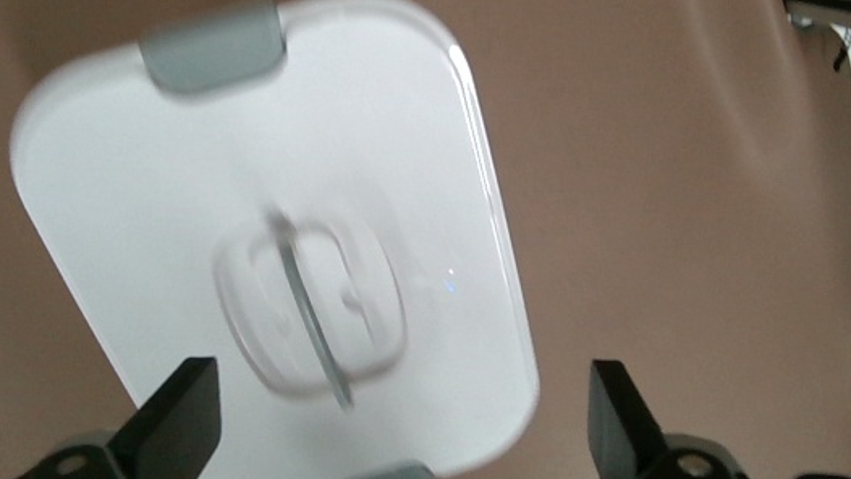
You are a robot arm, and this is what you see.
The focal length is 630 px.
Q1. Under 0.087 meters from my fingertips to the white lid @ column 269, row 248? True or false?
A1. false

